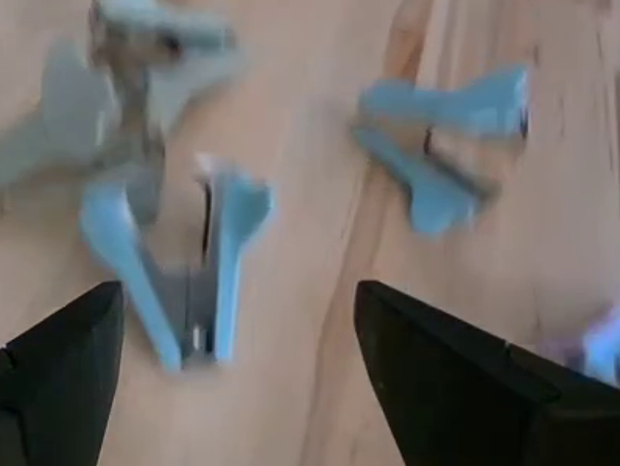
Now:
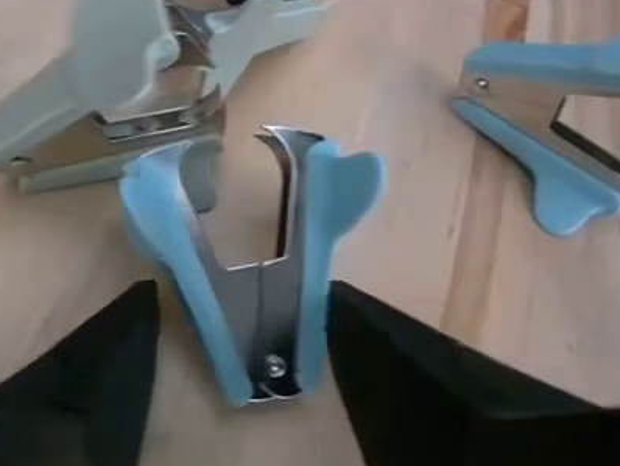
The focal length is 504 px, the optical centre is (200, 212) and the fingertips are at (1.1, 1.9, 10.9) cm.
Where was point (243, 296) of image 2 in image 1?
[176, 290]
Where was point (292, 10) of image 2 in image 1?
[221, 59]
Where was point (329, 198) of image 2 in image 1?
[236, 218]
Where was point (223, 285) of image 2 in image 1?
[160, 283]
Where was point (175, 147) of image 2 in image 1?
[122, 181]
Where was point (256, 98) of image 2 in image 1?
[192, 132]
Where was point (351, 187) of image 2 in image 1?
[250, 212]
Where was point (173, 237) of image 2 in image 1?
[121, 249]
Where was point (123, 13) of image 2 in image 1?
[80, 85]
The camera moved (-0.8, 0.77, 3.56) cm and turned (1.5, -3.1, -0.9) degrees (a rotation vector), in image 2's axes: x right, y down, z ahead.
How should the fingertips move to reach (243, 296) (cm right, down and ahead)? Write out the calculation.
In image 1: (176, 290)
Lens distortion: small
Without the rotation = (176, 290) rotated by (-1.5, 3.1, 0.9) degrees = (202, 303)
Parallax in x = 202 − 243 = -41 px
Pixels from centre = 202 − 200 = 2 px
Depth = (focal length × move right − pixels from centre × move ahead) ÷ parallax = (504 × (-0.8) − 2 × 3.56) ÷ (-41) = (-403.2 − 7.12) ÷ (-41) = -410.32 ÷ (-41) = 10.0 cm
Right of the camera = (x − centre x) × depth ÷ focal length = (243 − 200) × 10.0 ÷ 504 = 0.9 cm
Down from the camera = (y − centre y) × depth ÷ focal length = (296 − 212) × 10.0 ÷ 504 = 1.7 cm
Offset = (right, down, depth) − fingertips = (0.9, 1.7, 10.0) − (1.1, 1.9, 10.9) = (-0.2, -0.2, -0.9) cm
Would the fingertips close on that exact spot? yes
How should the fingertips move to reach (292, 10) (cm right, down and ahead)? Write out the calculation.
In image 1: (221, 59)
Lens distortion: small
Without the rotation = (221, 59) rotated by (-1.5, 3.1, 0.9) degrees = (250, 73)
Parallax in y = 73 − 10 = 63 px
Pixels from centre = 73 − 212 = -139 px
Depth = (focal length × move down − pixels from centre × move ahead) ÷ parallax = (504 × 0.77 − (-139) × 3.56) ÷ 63 = (388.08 − (-494.84)) ÷ 63 = 882.92 ÷ 63 = 14.0 cm
Right of the camera = (x − centre x) × depth ÷ focal length = (292 − 200) × 14.0 ÷ 504 = 2.6 cm
Down from the camera = (y − centre y) × depth ÷ focal length = (10 − 212) × 14.0 ÷ 504 = -5.6 cm
Offset = (right, down, depth) − fingertips = (2.6, -5.6, 14.0) − (1.1, 1.9, 10.9) = (1.5, -7.5, 3.1) cm
Would the fingertips close on that exact spot? no
